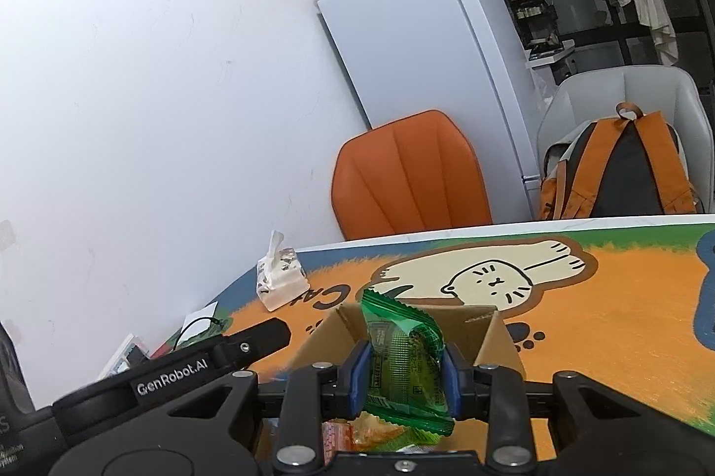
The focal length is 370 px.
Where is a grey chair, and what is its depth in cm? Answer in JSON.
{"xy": [606, 92], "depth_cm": 74.2}
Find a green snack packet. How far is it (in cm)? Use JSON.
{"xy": [402, 360], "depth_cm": 13.4}
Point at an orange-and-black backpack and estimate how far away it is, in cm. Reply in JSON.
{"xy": [622, 168], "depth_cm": 64.5}
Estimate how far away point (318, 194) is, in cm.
111.3
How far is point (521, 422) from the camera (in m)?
0.068
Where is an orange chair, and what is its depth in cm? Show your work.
Pixel: (410, 178)
Endpoints: (331, 181), (479, 165)
Span in the image = √((479 − 331)² + (181 − 165)²) = 149 px
Real span ≈ 46.4 cm
Distance from the camera = focal length × real span / span in the image = 370 × 46.4 / 149 = 115.2 cm
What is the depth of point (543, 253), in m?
0.464
